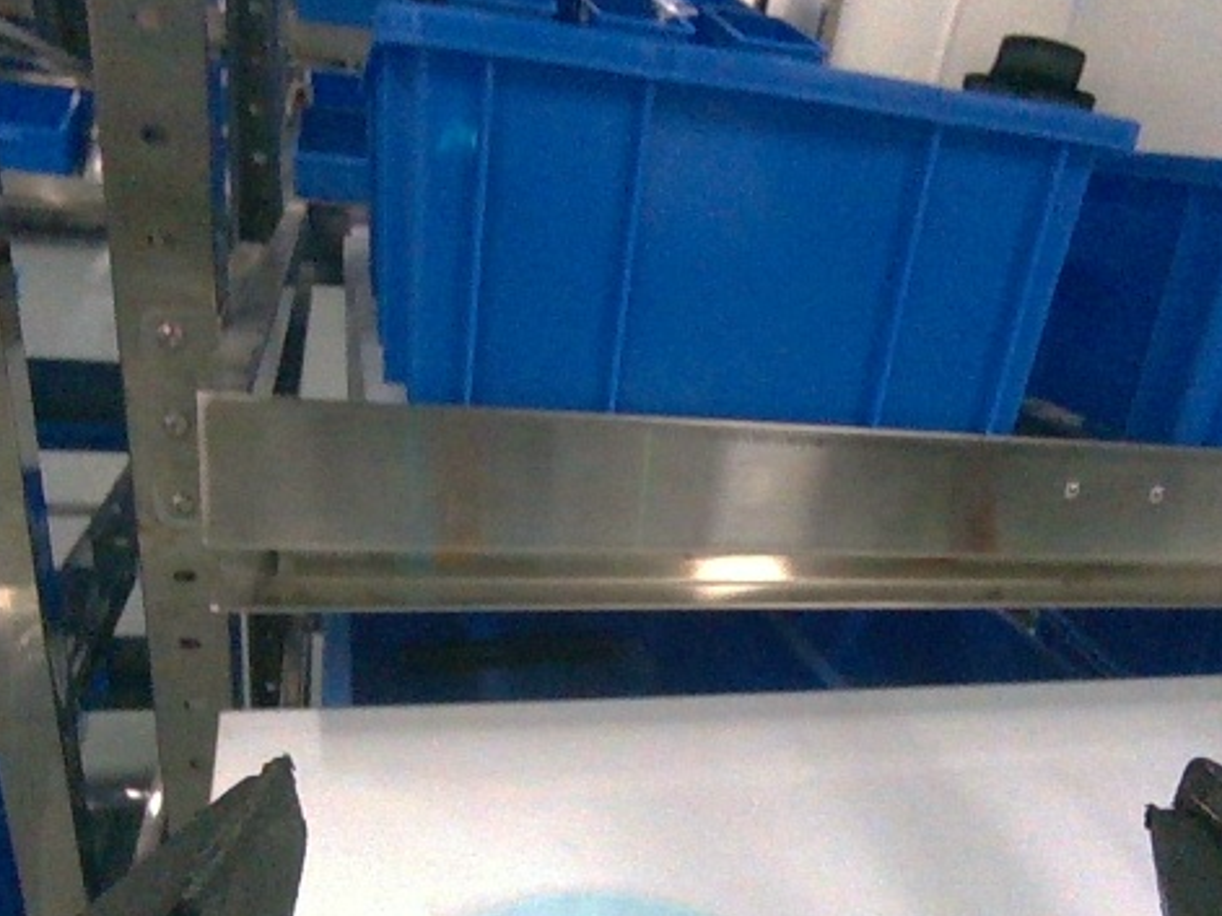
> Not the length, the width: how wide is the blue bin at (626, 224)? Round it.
15cm
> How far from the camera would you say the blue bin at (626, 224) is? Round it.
45cm
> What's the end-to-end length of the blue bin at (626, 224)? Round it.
33cm
